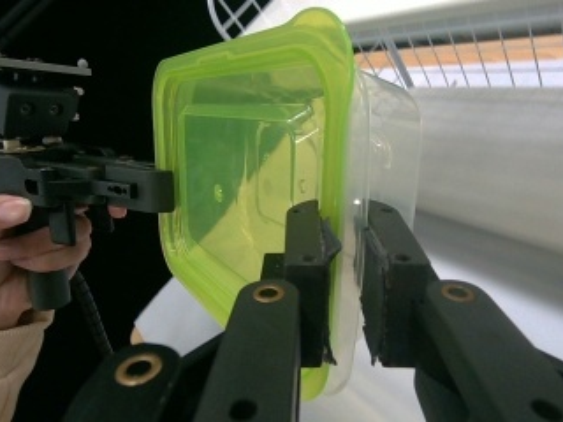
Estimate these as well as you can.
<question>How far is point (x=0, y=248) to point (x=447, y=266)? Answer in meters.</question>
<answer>~0.330 meters</answer>
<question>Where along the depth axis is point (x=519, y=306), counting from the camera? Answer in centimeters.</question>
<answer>~26.1 centimeters</answer>
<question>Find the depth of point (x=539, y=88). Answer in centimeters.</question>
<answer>~34.2 centimeters</answer>
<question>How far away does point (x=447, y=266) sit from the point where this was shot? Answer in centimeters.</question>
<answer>~31.2 centimeters</answer>
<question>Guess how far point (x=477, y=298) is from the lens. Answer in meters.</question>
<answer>~0.065 meters</answer>
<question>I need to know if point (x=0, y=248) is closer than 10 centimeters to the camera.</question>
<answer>no</answer>
